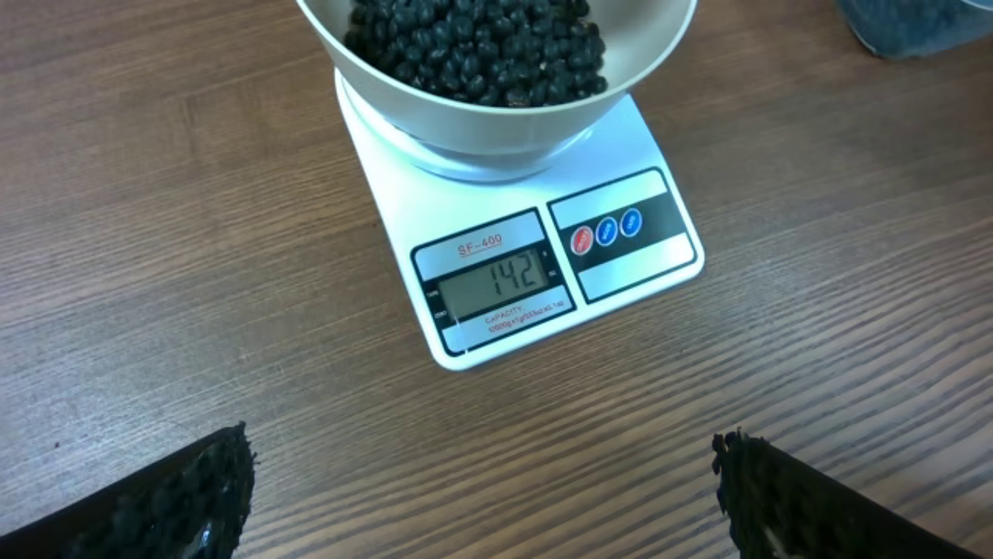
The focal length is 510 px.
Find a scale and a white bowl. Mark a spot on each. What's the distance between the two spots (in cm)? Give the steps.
Scale: pixel (543, 238), depth ≈ 25.3 cm
White bowl: pixel (643, 24), depth ≈ 23.6 cm
Gap across the image ≈ 11.0 cm
Depth gap = 25.3 − 23.6 = 1.7 cm
Distance = √(gap across the image² + depth gap²) = √(11.0² + 1.7²) = 11.1 cm
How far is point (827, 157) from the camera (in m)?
0.312
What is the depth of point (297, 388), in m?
0.239
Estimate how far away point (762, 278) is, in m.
0.284
